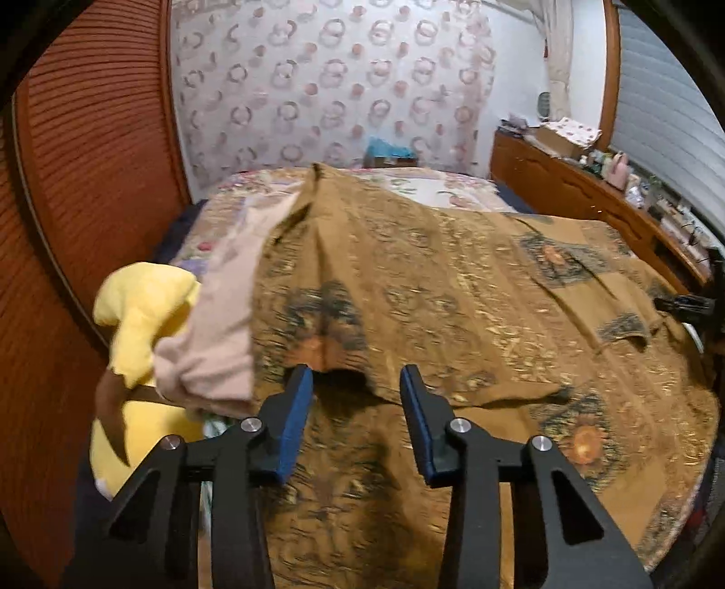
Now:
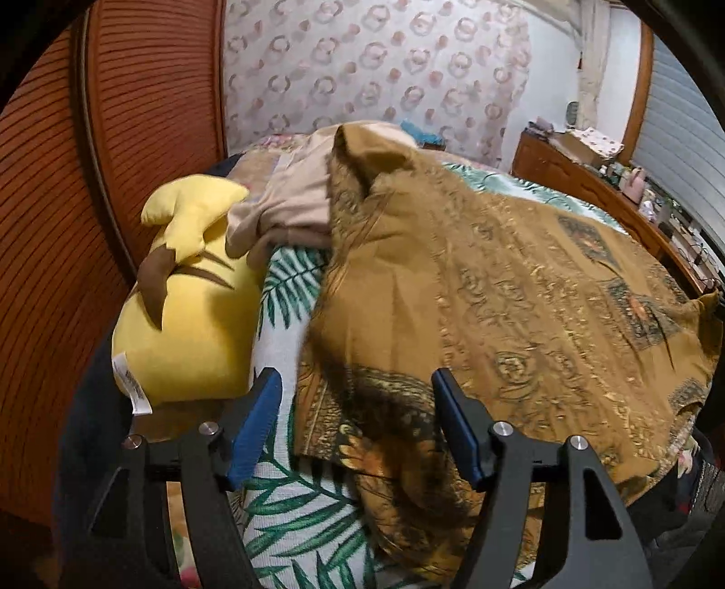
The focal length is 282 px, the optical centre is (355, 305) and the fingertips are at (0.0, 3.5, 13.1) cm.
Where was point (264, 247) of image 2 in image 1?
[194, 412]
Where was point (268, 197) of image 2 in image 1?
[189, 341]
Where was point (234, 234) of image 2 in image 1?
[165, 390]
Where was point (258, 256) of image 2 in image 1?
[191, 416]
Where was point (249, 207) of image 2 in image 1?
[175, 349]
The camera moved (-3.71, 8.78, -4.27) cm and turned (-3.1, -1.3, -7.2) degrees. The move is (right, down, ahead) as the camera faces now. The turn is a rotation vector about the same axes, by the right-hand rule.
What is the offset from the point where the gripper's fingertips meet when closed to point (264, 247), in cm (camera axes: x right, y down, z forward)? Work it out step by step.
Match in image 1: (194, 412)
Lens distortion: too large to triangulate
Depth by eye ≈ 18.9 cm
Right of the camera ≈ -6.4 cm
Down from the camera ≈ -4.1 cm
From the fingertips = (right, down, depth) - fingertips = (-6.4, -4.1, 18.9) - (0.0, 3.5, 13.1) = (-6.4, -7.6, 5.8) cm
Would closing now pinch that exact spot? no
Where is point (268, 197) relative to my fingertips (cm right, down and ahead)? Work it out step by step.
Match in image 1: (189, 341)
Lens distortion: too large to triangulate
Depth by eye ≈ 19.5 cm
Right of the camera ≈ -6.7 cm
Down from the camera ≈ -8.2 cm
From the fingertips = (right, down, depth) - fingertips = (-6.7, -8.2, 19.5) - (0.0, 3.5, 13.1) = (-6.7, -11.7, 6.4) cm
Would closing now pinch that exact spot? no
